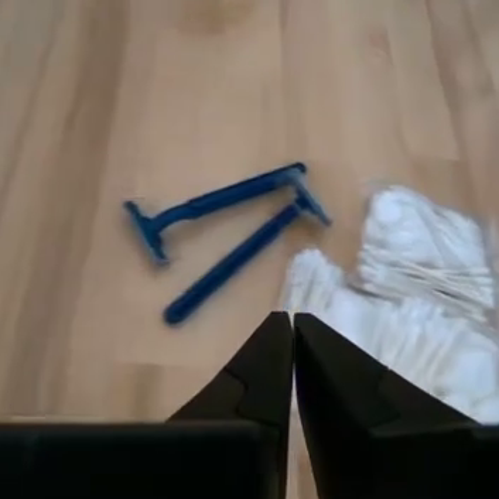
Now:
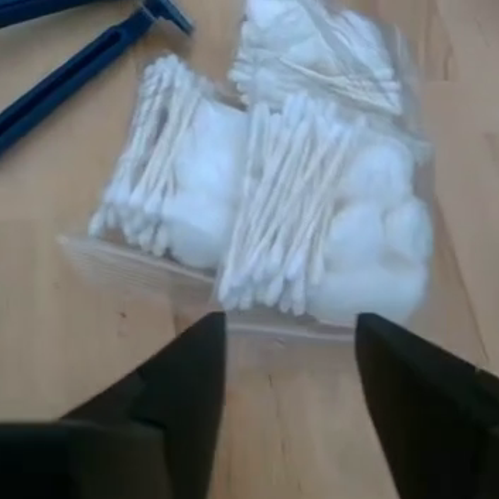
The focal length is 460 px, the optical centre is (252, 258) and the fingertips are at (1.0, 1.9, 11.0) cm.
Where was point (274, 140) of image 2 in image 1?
[393, 336]
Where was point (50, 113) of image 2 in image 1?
[222, 285]
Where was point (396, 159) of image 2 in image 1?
[488, 361]
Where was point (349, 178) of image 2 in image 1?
[448, 376]
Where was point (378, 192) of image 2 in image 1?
[470, 389]
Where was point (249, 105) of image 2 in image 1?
[372, 295]
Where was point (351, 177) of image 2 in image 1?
[449, 375]
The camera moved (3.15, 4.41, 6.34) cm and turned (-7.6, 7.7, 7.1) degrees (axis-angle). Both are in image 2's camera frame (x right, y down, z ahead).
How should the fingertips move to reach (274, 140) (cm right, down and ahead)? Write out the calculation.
Same point in image 1: (393, 336)
Lens distortion: small
With the camera's turn undone = (393, 336) rotated by (7.6, -7.7, -7.1) degrees = (331, 259)
Shift in y = 259 - 140 = 119 px
Pixels from centre = 259 - 258 = 1 px
Depth = (focal length × move down - pixels from centre × move ahead) / shift = (460 × 4.41 - 1 × 6.34) / 119 = (2028.6 - 6.34) / 119 = 2022.26 / 119 = 17.0 cm
Right of the camera = (x - centre x) × depth / focal length = (274 - 252) × 17.0 / 460 = 0.8 cm
Down from the camera = (y - centre y) × depth / focal length = (140 - 258) × 17.0 / 460 = -4.4 cm
Offset = (right, down, depth) - fingertips = (0.8, -4.4, 17.0) - (1.0, 1.9, 11.0) = (-0.2, -6.3, 6.0) cm
Would the fingertips close on that exact spot? no
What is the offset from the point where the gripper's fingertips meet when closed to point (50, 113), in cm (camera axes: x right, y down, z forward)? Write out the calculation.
Same point in image 1: (222, 285)
Lens distortion: small
With the camera's turn undone = (222, 285) rotated by (7.6, -7.7, -7.1) degrees = (159, 231)
Shift in y = 231 - 113 = 118 px
Pixels from centre = 231 - 258 = -27 px
Depth = (focal length × move down - pixels from centre × move ahead) / shift = (460 × 4.41 - (-27) × 6.34) / 118 = (2028.6 - (-171.18)) / 118 = 2199.78 / 118 = 18.6 cm
Right of the camera = (x - centre x) × depth / focal length = (50 - 252) × 18.6 / 460 = -8.2 cm
Down from the camera = (y - centre y) × depth / focal length = (113 - 258) × 18.6 / 460 = -5.9 cm
Offset = (right, down, depth) - fingertips = (-8.2, -5.9, 18.6) - (1.0, 1.9, 11.0) = (-9.2, -7.8, 7.6) cm
Would the fingertips close on that exact spot? no
